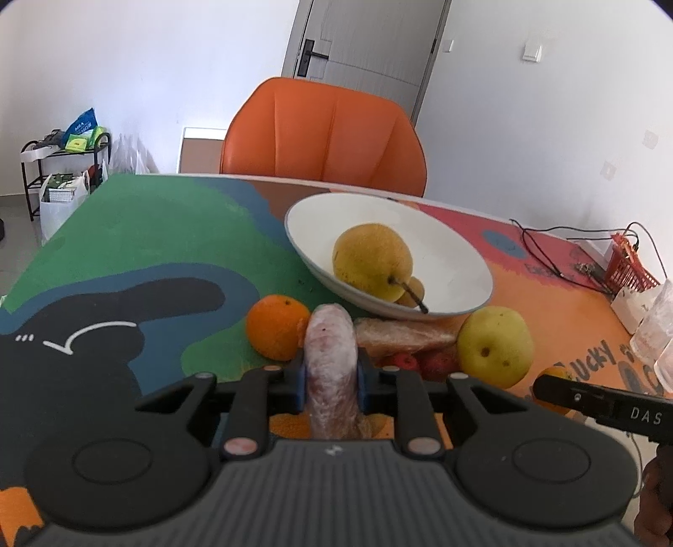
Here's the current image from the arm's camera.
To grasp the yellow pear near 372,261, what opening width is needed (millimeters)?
59 millimeters
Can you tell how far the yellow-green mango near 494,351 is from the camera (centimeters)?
17.4 centimeters
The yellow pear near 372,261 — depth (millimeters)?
207 millimeters
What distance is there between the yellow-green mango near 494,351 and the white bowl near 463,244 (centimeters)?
17.8 centimeters
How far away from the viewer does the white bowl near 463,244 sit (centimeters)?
32.4 centimeters
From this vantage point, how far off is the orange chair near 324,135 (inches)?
26.9 inches
